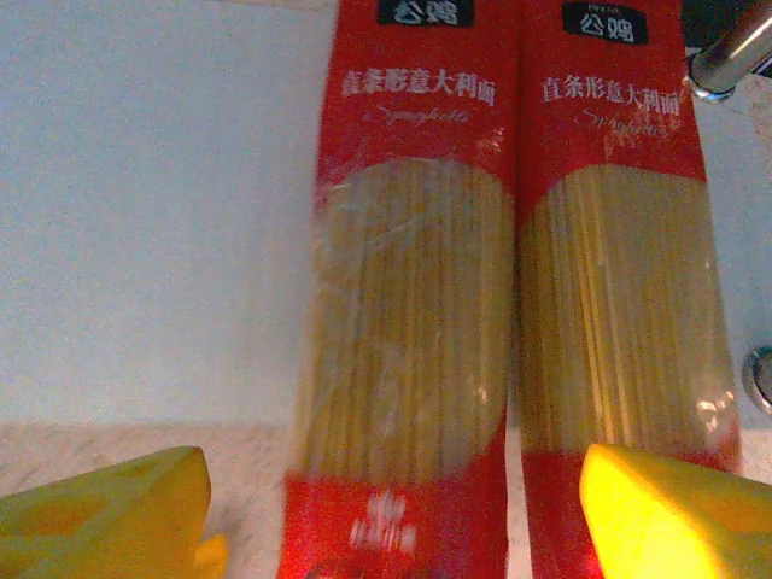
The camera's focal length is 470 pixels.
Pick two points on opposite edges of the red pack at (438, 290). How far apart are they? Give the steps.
True size ≈ 7.0 cm
Opposite edges: (316, 287), (510, 292)
Size in pixels = √((510 − 316)² + (292 − 287)²) = 194 px
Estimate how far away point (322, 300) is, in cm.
15.9
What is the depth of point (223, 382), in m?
0.177
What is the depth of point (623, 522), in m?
0.079
